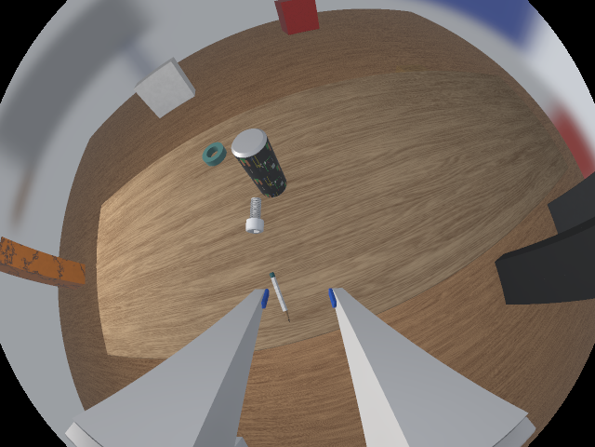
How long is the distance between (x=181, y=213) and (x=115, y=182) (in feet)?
7.814

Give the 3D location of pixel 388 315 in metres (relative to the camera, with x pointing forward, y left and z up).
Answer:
(0.878, -0.466, -0.471)

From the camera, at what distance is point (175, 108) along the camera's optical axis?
1.854m

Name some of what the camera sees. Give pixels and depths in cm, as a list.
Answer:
- bolt [255,217]: 33.4 cm
- pencil [279,294]: 30.3 cm
- can [259,161]: 26.0 cm

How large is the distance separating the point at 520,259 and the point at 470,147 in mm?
922

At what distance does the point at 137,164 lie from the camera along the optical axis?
5.438 ft

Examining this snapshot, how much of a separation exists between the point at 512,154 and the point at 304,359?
121.8 cm

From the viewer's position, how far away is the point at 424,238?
29.5 centimetres

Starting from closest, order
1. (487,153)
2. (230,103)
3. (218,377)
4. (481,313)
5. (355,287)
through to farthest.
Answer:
1. (218,377)
2. (355,287)
3. (487,153)
4. (481,313)
5. (230,103)

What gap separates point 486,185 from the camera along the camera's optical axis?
0.294 metres

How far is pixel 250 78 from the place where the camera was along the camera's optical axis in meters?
1.719

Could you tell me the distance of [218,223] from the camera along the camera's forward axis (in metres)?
0.371

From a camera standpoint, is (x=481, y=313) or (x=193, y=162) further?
(x=481, y=313)

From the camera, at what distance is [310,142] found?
1.289 feet

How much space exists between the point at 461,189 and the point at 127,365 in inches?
93.10

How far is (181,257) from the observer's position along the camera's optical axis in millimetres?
363

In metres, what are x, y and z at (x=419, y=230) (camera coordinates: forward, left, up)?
(0.301, -0.212, -0.012)

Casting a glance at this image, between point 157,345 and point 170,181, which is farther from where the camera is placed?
point 170,181
